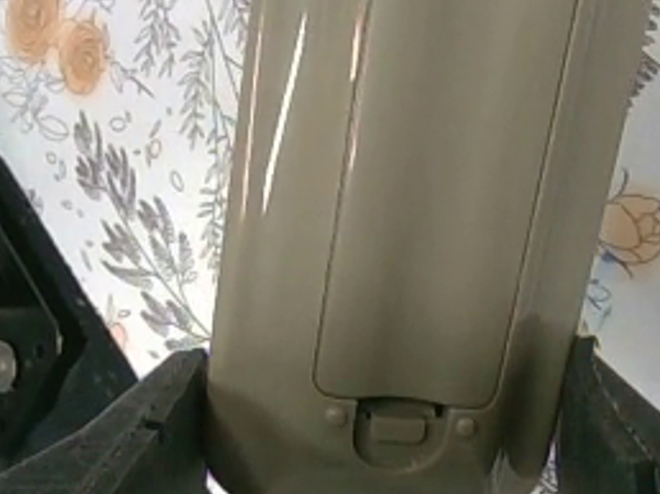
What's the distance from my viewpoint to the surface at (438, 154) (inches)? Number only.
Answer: 4.7
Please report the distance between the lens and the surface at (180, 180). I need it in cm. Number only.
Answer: 33.3
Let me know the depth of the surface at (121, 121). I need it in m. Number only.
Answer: 0.356
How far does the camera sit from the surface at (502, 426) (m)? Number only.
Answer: 0.135
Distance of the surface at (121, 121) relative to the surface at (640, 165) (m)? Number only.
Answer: 0.197
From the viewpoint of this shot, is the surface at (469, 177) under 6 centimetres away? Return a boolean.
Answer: false
